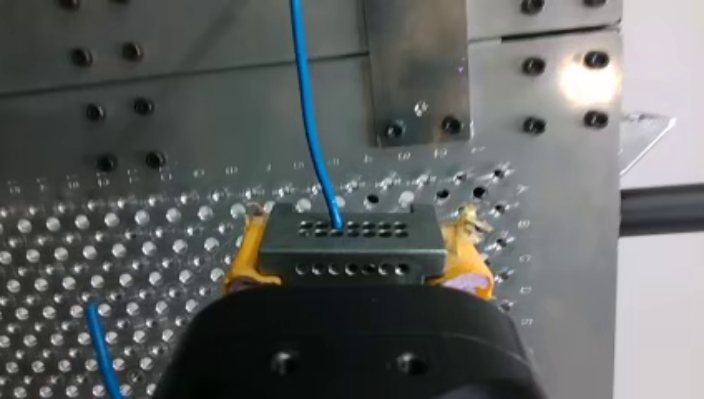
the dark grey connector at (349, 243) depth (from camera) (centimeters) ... 11.3
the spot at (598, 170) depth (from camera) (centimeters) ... 26.7
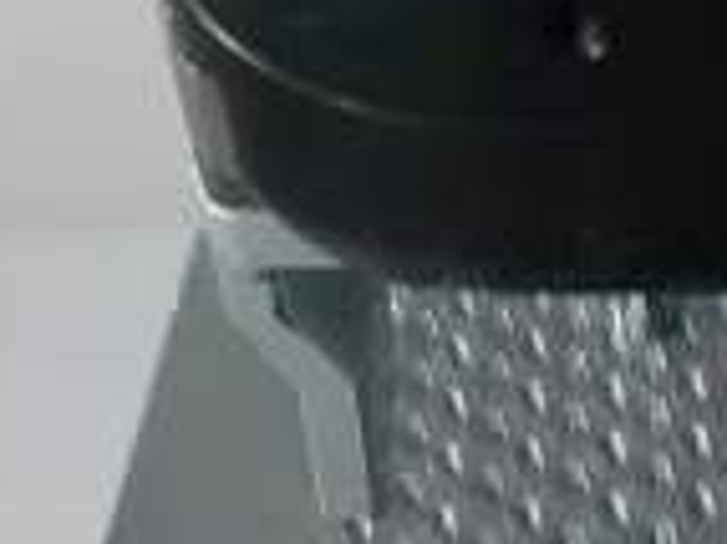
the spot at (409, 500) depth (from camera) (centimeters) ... 36.4
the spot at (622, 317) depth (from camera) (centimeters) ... 39.9
